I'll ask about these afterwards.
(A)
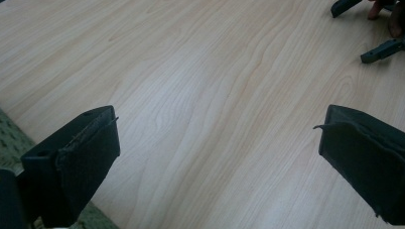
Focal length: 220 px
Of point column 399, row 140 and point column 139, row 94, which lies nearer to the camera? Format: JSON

{"answer": "point column 399, row 140"}

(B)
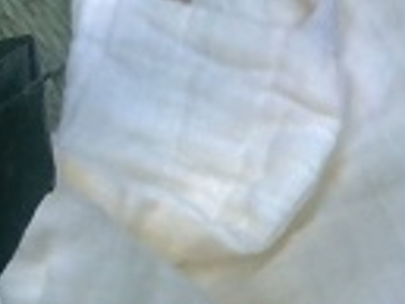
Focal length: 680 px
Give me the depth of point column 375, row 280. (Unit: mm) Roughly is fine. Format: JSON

{"answer_mm": 166}

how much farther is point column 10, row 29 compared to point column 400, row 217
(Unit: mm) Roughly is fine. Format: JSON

{"answer_mm": 36}

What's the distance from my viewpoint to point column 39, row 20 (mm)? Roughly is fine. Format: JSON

{"answer_mm": 202}

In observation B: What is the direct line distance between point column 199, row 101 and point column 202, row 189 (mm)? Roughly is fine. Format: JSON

{"answer_mm": 22}

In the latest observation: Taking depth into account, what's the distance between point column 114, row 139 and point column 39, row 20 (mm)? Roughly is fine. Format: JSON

{"answer_mm": 50}

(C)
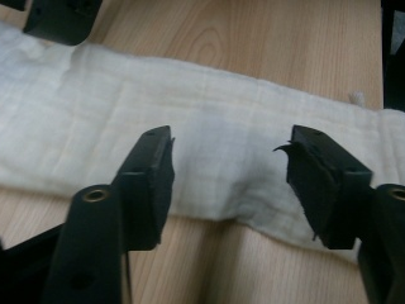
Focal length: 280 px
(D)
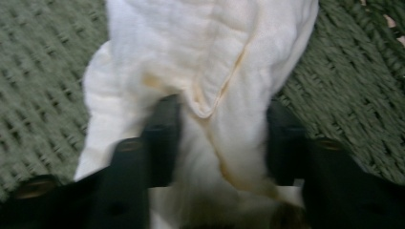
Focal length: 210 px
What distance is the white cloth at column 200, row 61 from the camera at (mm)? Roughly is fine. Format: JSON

{"answer_mm": 102}

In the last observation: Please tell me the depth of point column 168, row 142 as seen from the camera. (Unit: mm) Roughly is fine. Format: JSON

{"answer_mm": 80}

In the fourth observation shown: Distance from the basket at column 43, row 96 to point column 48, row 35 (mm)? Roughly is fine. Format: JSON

{"answer_mm": 37}

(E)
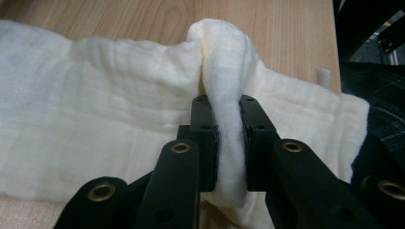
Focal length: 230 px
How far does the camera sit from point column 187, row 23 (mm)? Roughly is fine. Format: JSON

{"answer_mm": 143}

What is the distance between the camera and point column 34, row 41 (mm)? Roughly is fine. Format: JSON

{"answer_mm": 122}

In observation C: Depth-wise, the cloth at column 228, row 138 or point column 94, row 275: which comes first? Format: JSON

{"answer": "point column 94, row 275"}

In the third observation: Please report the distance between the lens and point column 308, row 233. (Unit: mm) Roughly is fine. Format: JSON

{"answer_mm": 132}

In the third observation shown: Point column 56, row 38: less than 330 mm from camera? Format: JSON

{"answer": true}

